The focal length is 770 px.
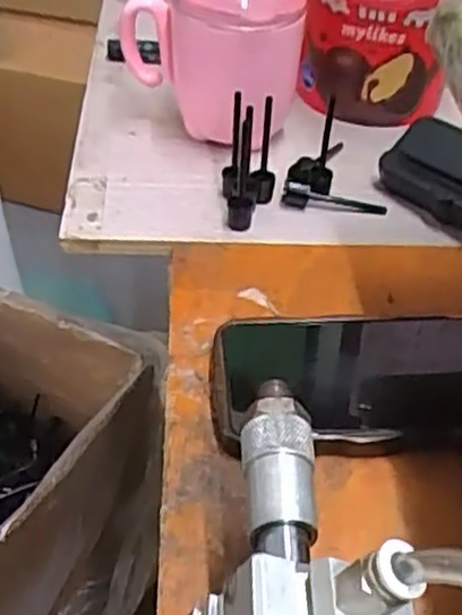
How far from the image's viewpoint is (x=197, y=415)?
1.141 ft

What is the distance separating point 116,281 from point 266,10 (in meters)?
1.086

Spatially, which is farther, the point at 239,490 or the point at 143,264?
the point at 143,264

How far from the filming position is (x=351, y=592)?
178mm

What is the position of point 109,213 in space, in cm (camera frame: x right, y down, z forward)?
(-7.2, -5.4, 47.1)

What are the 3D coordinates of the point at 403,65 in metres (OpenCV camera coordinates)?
(0.112, -0.154, 0.520)

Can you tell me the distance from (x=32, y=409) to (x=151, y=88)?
561 mm

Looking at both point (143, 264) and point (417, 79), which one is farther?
point (143, 264)

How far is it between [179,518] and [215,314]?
4.88 inches

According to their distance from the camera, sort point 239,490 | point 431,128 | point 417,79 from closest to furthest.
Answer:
1. point 239,490
2. point 431,128
3. point 417,79

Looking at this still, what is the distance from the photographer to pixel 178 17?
0.475 meters

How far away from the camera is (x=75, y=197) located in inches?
18.85

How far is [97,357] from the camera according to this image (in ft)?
2.568

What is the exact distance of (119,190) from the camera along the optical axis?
1.590 ft

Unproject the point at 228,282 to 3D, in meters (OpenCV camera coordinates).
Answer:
(-0.001, -0.012, 0.416)

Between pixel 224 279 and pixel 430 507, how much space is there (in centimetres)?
16.9

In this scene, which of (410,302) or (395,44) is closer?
(410,302)

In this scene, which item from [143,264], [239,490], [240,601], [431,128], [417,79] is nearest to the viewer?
[240,601]

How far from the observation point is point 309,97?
0.560m

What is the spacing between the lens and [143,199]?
47.6 cm

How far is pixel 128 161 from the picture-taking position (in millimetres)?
506

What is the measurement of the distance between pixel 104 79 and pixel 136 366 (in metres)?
0.274

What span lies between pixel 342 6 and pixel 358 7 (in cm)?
1.2
